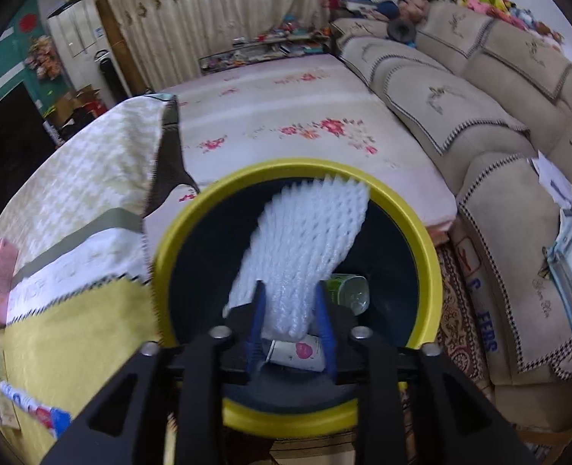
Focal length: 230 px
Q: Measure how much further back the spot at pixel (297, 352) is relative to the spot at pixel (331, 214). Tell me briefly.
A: By about 109 mm.
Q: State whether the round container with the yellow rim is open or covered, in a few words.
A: Open at the top
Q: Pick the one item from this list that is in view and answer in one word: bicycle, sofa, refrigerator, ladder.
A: sofa
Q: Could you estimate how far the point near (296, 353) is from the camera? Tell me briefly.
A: The depth is 289 mm.
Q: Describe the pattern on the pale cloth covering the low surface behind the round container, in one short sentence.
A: It has clusters of red flowers on a pale background.
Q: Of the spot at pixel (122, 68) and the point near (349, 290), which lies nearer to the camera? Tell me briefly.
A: Closer: the point near (349, 290)
